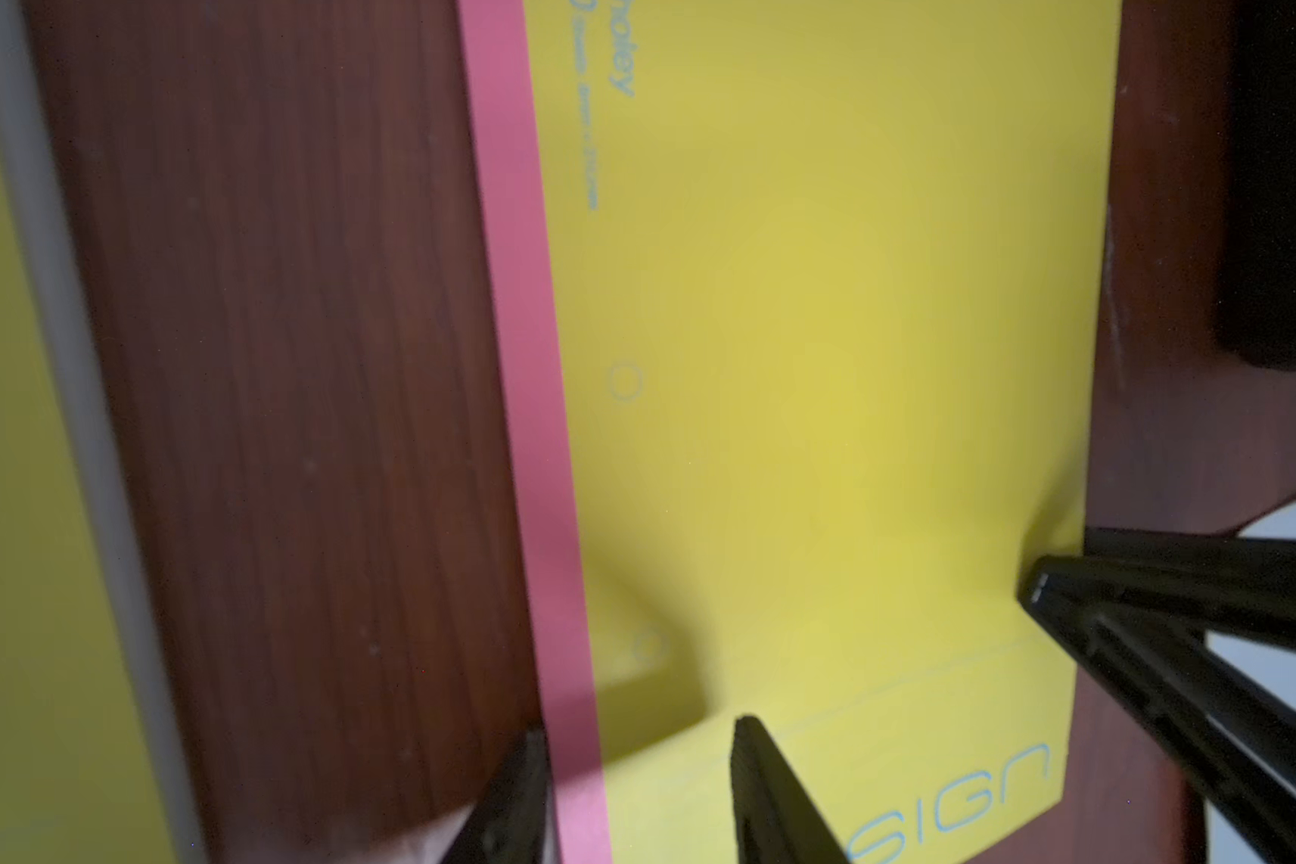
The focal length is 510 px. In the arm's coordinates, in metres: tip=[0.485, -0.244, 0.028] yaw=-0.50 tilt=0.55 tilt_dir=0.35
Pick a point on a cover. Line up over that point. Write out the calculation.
Cover: at (838, 374)
Going straight down, the gripper lands at: (637, 706)
Offset right in the image ≈ 0.044 m
Offset up in the image ≈ 0.063 m
Image right, in the arm's axes = (cos(yaw), sin(yaw)) = (cos(-0.50), sin(-0.50)) = (0.878, -0.479)
Image up, in the arm's axes = (-sin(yaw), cos(yaw)) = (0.479, 0.878)
Move = offset right * image right + offset up * image up = 0.044 * (0.878, -0.479) + 0.063 * (0.479, 0.878) = (0.069, 0.034) m
Target = tip + move = (0.485, -0.244) + (0.069, 0.034) = (0.554, -0.210) m
Length of the move = sqrt(0.069^2 + 0.034^2) = 0.077 m
Lined up to begin with (within 0.02 m)? 0.077 >= 0.02, so no
